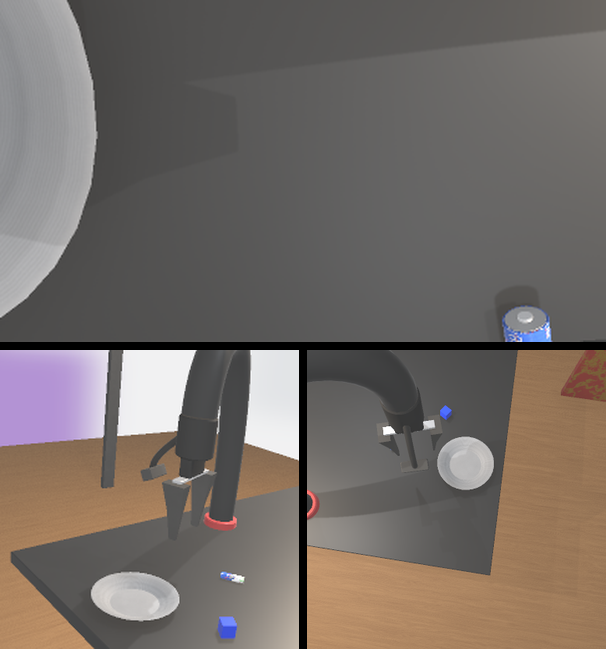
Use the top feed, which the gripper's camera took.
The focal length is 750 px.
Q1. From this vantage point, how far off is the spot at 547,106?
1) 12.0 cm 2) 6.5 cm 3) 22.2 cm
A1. 3) 22.2 cm

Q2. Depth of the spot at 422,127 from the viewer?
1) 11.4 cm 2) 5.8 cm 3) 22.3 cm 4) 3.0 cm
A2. 3) 22.3 cm

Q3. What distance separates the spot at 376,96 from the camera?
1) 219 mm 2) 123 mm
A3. 1) 219 mm

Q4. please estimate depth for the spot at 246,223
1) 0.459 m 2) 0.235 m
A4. 2) 0.235 m

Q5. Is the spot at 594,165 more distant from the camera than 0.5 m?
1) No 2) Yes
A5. 1) No

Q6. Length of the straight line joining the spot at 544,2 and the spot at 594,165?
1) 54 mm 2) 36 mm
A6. 1) 54 mm

